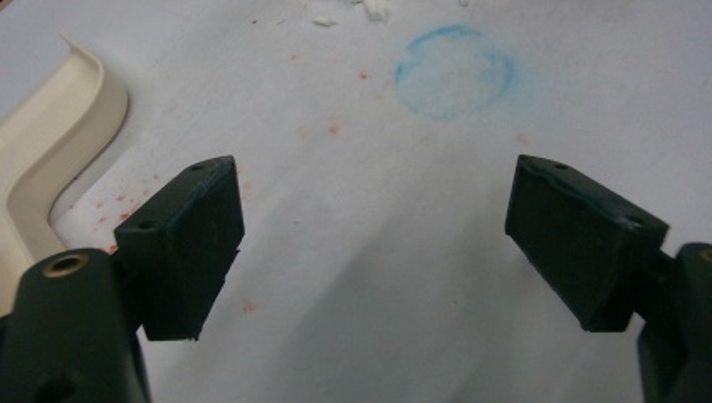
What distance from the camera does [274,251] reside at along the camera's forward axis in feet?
0.435

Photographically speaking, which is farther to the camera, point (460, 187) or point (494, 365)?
point (460, 187)

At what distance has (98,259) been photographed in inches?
2.68

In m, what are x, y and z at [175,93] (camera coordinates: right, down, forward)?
(-0.095, -0.057, 0.191)

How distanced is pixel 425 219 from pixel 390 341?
4.1 centimetres

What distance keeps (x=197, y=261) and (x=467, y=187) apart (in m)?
0.086

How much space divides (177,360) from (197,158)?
0.277 ft

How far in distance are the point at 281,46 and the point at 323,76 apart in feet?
0.119

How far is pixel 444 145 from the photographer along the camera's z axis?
0.434 ft

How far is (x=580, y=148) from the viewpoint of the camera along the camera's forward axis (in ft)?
0.387

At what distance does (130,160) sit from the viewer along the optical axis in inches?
6.97

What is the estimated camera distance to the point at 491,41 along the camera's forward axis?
147mm

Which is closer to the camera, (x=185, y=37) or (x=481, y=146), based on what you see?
(x=481, y=146)

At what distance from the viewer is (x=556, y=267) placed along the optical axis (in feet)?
0.270

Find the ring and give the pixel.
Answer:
(454, 71)

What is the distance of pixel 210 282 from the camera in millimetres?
84

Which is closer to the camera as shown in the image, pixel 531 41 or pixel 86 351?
pixel 86 351

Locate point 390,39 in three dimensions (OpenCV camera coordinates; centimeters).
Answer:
(1.5, -7.3, 16.4)
